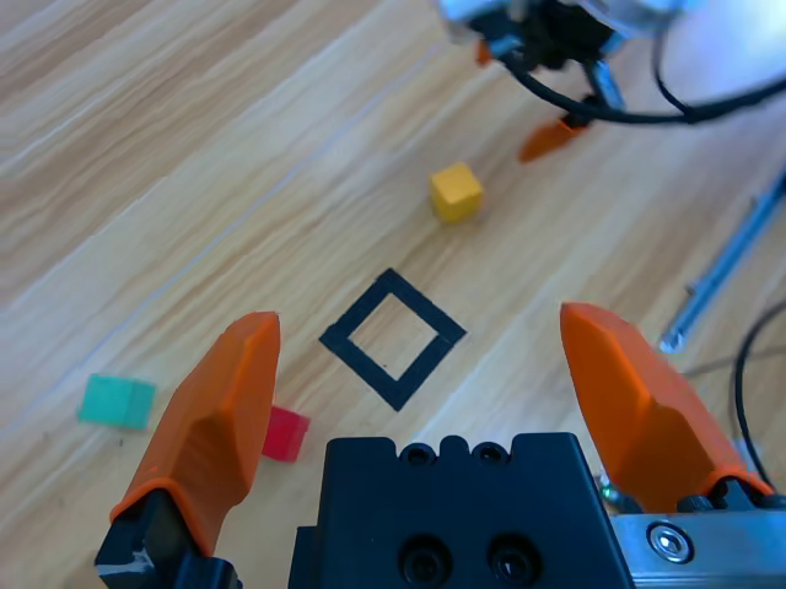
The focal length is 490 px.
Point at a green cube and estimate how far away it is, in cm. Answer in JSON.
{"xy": [116, 401], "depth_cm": 40.6}
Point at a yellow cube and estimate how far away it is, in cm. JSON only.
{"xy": [457, 190], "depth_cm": 47.6}
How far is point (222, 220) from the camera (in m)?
0.511
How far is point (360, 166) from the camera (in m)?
0.532
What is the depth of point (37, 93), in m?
0.570
